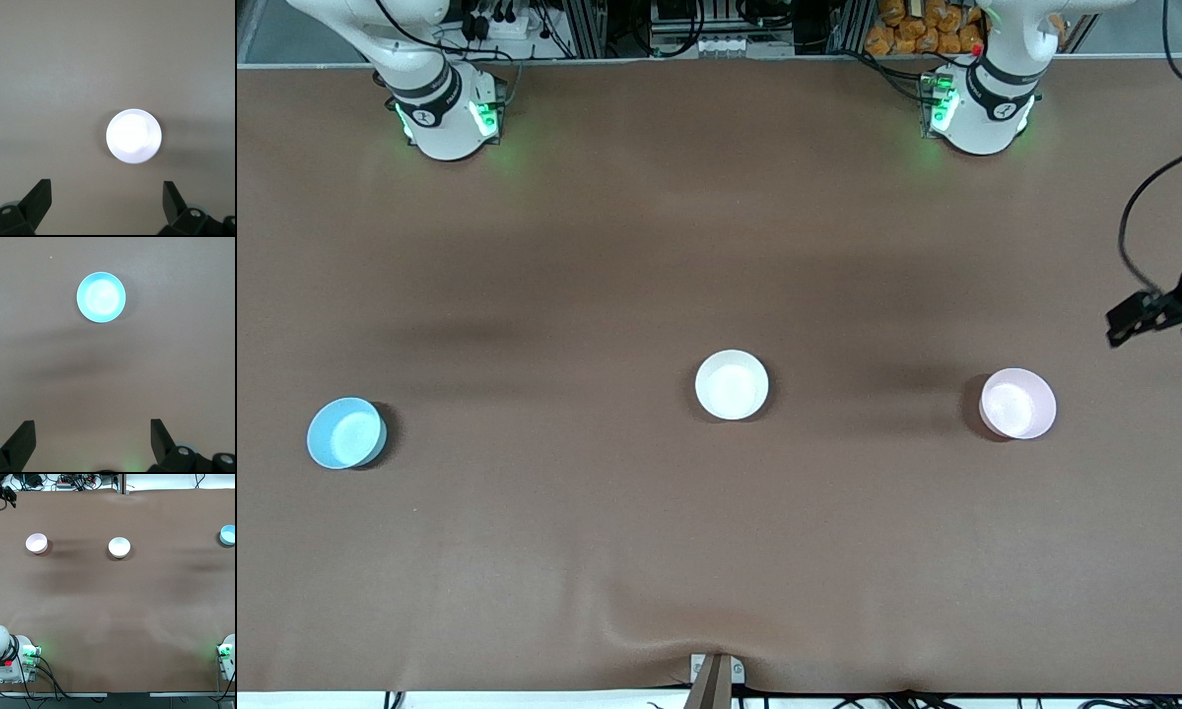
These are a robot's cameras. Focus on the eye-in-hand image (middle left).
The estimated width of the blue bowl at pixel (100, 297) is 12cm.
